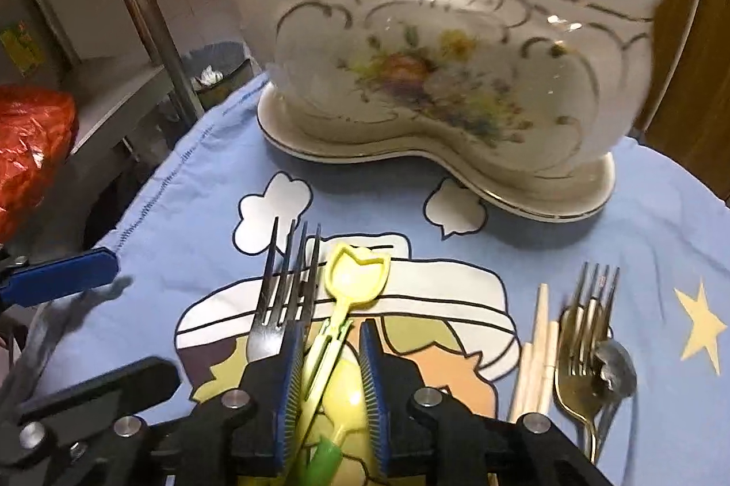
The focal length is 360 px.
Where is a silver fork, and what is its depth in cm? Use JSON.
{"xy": [282, 290], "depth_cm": 14.5}
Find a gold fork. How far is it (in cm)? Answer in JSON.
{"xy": [583, 321], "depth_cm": 11.7}
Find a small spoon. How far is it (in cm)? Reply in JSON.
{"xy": [618, 373], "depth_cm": 9.9}
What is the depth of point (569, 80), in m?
0.07
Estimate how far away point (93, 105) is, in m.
0.36
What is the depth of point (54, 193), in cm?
29.8
